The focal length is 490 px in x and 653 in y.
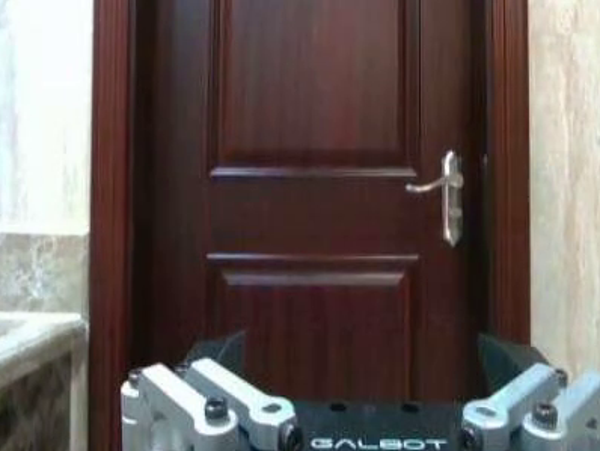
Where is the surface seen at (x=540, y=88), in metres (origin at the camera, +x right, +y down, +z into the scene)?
(0.462, -0.196, 0.883)

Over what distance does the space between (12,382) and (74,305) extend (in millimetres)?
179

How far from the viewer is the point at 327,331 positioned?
1015mm

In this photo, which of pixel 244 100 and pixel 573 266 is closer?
pixel 573 266

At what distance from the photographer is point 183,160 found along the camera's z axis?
103.1cm

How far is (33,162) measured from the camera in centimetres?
94.8

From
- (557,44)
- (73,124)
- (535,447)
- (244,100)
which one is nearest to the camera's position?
(535,447)

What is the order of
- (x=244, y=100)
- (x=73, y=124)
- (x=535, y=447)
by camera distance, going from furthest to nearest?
1. (x=244, y=100)
2. (x=73, y=124)
3. (x=535, y=447)

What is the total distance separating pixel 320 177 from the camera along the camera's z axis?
1013 mm

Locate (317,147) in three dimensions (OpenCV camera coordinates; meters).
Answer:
(0.040, -0.124, 1.013)

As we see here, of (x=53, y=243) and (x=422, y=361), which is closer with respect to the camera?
(x=53, y=243)

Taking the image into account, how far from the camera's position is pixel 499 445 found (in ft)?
0.396

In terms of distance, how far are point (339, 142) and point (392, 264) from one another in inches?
8.66

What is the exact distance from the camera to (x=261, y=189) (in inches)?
40.22

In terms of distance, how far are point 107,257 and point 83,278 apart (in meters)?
0.052

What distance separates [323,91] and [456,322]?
1.490 feet

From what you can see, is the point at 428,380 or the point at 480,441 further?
the point at 428,380

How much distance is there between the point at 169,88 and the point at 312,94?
30.1cm

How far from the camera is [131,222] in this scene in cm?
94.5

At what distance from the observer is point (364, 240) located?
100.7 centimetres

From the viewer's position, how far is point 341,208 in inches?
39.77

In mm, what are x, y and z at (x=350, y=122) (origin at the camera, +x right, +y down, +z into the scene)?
(109, -162, 1008)

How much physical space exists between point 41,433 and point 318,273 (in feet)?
1.724
